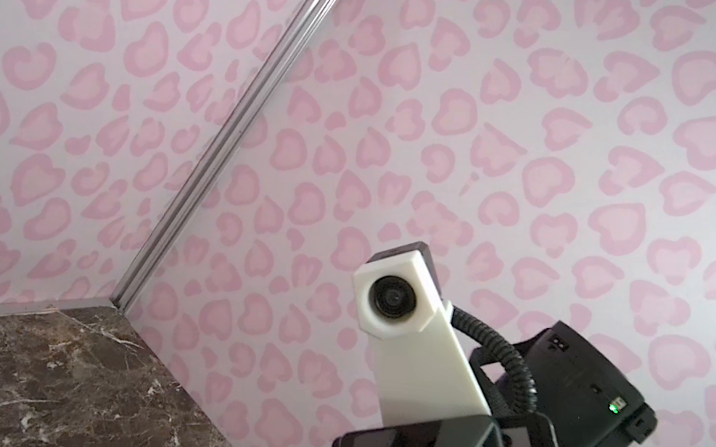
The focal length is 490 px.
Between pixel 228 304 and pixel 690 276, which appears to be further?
pixel 228 304

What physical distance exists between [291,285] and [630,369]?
0.523 meters

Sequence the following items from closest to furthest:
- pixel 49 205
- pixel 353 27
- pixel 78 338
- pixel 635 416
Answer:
pixel 635 416 → pixel 49 205 → pixel 78 338 → pixel 353 27

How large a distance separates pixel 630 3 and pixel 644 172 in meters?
0.233

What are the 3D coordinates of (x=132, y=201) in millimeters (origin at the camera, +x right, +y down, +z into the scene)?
(-380, -34, 775)

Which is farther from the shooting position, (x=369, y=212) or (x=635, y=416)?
(x=369, y=212)

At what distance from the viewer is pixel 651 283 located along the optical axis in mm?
742

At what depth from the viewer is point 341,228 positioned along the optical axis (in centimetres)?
84.1

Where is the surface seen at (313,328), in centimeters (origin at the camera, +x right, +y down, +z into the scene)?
(-8.4, 17.3, 83.5)

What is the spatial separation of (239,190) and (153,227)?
172 millimetres

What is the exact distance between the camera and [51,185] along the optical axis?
0.620 meters

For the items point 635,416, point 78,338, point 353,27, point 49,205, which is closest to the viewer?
point 635,416

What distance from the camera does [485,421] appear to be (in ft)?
0.666

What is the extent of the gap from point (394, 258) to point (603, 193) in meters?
0.640

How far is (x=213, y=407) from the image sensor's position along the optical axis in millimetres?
859

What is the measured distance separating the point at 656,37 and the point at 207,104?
67.5 centimetres

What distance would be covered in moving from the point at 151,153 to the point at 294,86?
0.276 metres

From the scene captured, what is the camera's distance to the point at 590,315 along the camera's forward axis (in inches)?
29.66

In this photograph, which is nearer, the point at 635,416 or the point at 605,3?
the point at 635,416

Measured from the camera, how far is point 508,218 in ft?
2.594

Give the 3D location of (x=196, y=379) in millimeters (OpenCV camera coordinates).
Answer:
(-307, 277, 870)

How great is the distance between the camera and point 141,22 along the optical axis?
60.4cm

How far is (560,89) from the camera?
795mm
